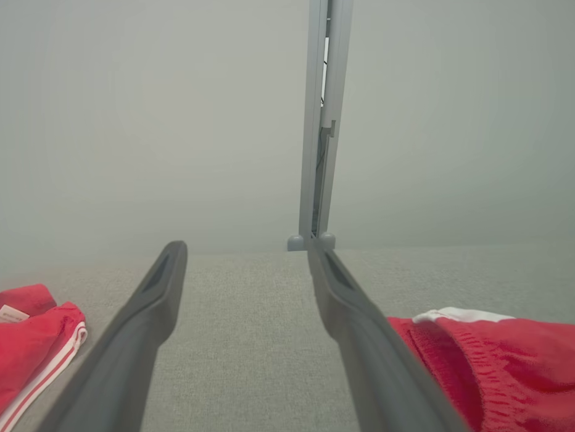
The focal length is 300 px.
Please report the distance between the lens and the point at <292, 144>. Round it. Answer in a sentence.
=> The camera sees the point at <292, 144> at a depth of 64 cm.
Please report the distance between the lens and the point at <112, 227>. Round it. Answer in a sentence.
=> The camera sees the point at <112, 227> at a depth of 67 cm.
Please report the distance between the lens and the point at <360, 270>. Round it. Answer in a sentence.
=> The camera sees the point at <360, 270> at a depth of 40 cm.
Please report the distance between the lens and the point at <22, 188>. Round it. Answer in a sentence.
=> The camera sees the point at <22, 188> at a depth of 61 cm.
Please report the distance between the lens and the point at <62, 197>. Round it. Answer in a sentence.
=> The camera sees the point at <62, 197> at a depth of 63 cm.
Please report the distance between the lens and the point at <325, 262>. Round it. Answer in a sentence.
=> The camera sees the point at <325, 262> at a depth of 9 cm.
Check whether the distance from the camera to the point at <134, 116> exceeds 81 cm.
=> nope
